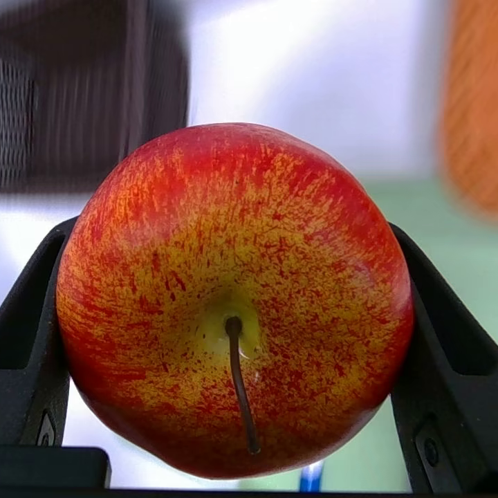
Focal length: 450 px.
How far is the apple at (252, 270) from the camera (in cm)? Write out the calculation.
Real size ≈ 7.0 cm
Endpoints: (146, 449), (324, 152)
Size in pixels = √((324 - 146)² + (449 - 152)²) = 346 px
Depth = focal length · real size / size in pixels = 450 · 7.0 / 346 = 9.1 cm
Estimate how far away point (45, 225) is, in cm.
58.5
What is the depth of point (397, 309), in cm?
8.6
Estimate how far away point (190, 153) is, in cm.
8.5
